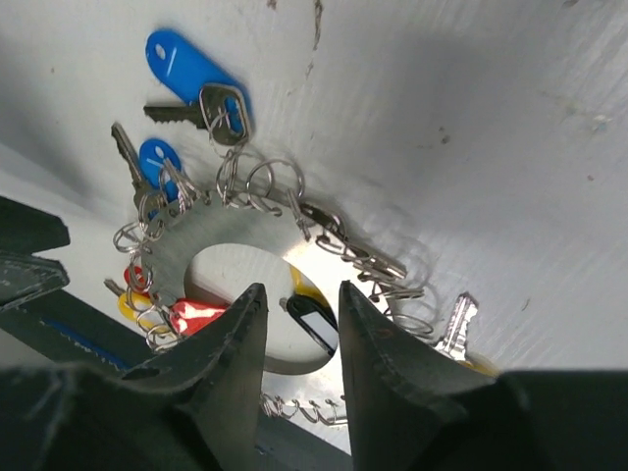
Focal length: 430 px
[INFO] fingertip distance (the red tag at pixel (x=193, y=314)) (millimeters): 108
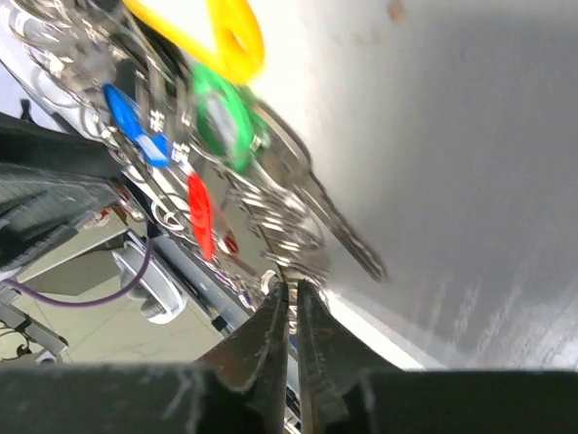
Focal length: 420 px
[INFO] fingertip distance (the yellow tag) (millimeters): 84
